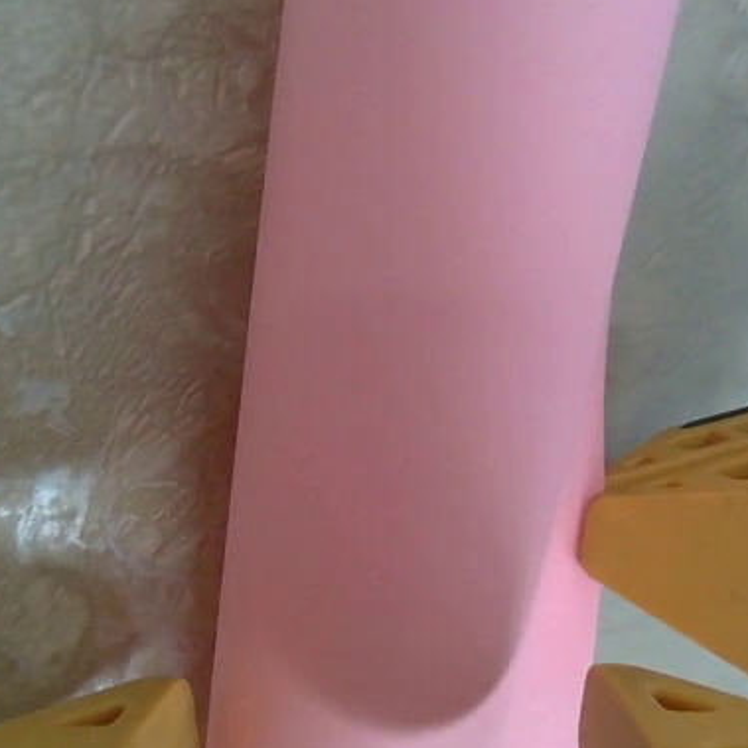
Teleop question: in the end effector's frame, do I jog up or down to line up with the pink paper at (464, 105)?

up

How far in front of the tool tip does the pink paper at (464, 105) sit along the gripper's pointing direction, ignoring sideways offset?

0.9 centimetres

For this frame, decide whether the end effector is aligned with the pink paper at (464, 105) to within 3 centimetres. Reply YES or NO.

NO

